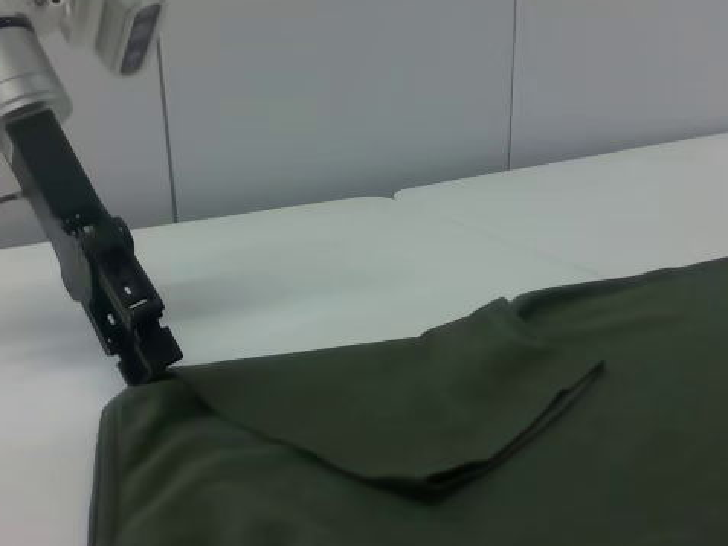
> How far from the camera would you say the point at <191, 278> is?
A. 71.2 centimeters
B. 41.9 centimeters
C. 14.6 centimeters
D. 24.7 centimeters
A. 71.2 centimeters
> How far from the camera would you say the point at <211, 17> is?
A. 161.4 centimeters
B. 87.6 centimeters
B. 87.6 centimeters
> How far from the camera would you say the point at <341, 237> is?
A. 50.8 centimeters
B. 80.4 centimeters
B. 80.4 centimeters
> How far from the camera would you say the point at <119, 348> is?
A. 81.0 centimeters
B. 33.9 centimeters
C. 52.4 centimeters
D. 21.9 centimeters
C. 52.4 centimeters
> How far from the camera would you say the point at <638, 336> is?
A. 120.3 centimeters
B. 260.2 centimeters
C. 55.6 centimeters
C. 55.6 centimeters
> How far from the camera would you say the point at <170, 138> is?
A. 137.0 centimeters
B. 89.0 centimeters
B. 89.0 centimeters
